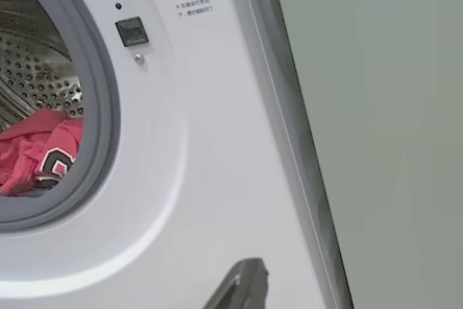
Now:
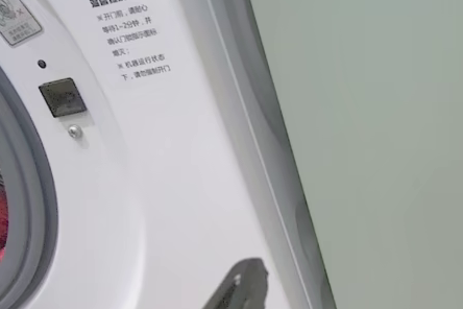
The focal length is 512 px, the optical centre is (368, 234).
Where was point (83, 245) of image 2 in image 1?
[138, 150]
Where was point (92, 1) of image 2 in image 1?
out of view
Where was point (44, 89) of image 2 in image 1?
[118, 25]
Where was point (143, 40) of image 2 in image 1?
out of view
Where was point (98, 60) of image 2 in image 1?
[162, 2]
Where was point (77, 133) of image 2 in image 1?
[141, 59]
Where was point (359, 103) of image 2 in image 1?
[346, 40]
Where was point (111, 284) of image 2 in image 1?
[157, 182]
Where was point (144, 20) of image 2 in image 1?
out of view
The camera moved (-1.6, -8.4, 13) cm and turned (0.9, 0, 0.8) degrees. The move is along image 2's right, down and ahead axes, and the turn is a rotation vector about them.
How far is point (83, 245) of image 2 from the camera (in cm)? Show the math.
Same point in image 1: (138, 150)
Lens distortion: small
Corrected for the turn = (138, 150) rotated by (-0.9, 0, -0.8) degrees = (137, 161)
Shift in y = 161 − 245 = -84 px
Pixels from centre = 161 − 234 = -73 px
Depth = (focal length × move down − pixels from centre × move ahead) / shift = (512 × (-8.4) − (-73) × 13) / (-84) = (-4300.8 − (-949)) / (-84) = -3351.8 / (-84) = 39.9 cm
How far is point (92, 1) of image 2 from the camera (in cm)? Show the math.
Same point in image 1: out of view, so can't triangulate
Estimated depth ≈ 28.5 cm
